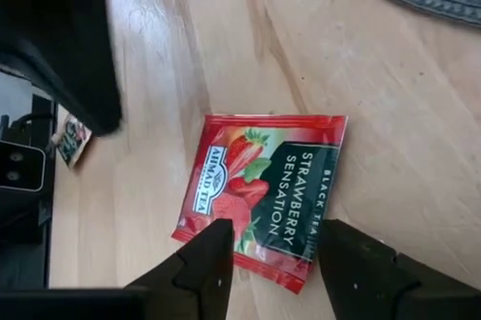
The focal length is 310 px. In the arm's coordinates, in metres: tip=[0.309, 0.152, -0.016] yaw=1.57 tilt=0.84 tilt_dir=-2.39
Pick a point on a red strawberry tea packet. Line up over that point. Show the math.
Red strawberry tea packet: at (267, 155)
Going straight down, the gripper lands at: (283, 226)
Error right in the image ~ -0.007 m
Error up in the image ~ 0.028 m
Image right, in the arm's axes = (cos(yaw), sin(yaw)) = (cos(1.57), sin(1.57)) = (0.001, 1.000)
Image up, in the arm's axes = (-sin(yaw), cos(yaw)) = (-1.000, 0.001)
Move = error right * image right + error up * image up = -0.007 * (0.001, 1.000) + 0.028 * (-1.000, 0.001) = (-0.028, -0.007) m
Target = tip + move = (0.309, 0.152) + (-0.028, -0.007) = (0.281, 0.145) m
Distance to move = sqrt((-0.028)**2 + (-0.007)**2) = 0.029 m
Lined up before the move (within 0.02 m)? 0.029 >= 0.02, so no
